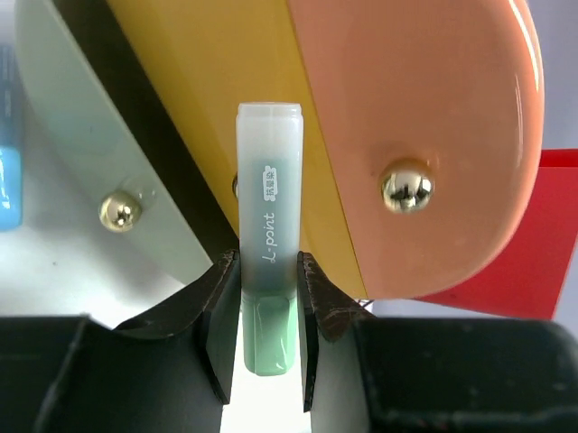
Depth reading at the green highlighter? No need to be exact.
=> approximately 4 inches
With the gripper opened to 2 inches, will the green highlighter fit between the fingers? (yes/no)
=> yes
